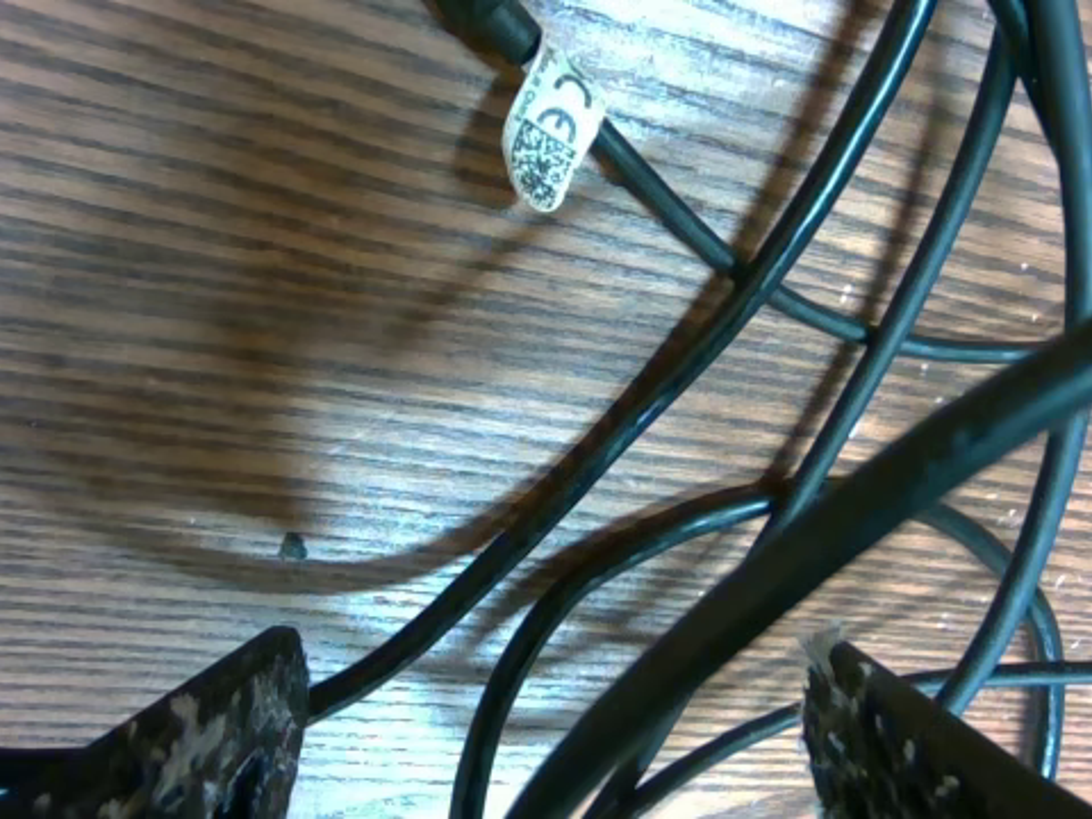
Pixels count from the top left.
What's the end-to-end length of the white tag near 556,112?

I'd put the white tag near 556,112 at 0.015 m.

